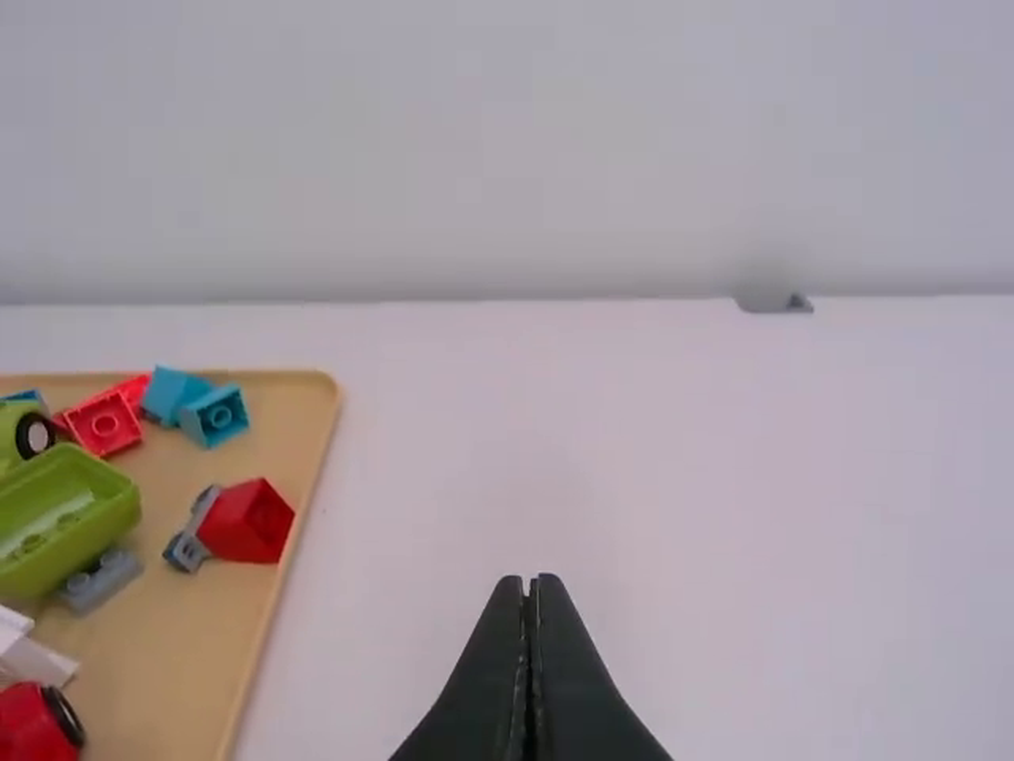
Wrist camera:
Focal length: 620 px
Operator: How wide is the block @ <213, 419> where the fingers would close on it? Tell me briefly.
Robot: I'd put it at 3.9 centimeters.
Operator: i need the depth for the block @ <213, 419>
Tell me briefly.
Robot: Its depth is about 38.3 centimeters.
Operator: If you measured straight from the wooden tray @ <167, 653> to the block @ <213, 419> with a ruler, what would you get? Tell me briefly.
Robot: They're about 15.2 centimeters apart.
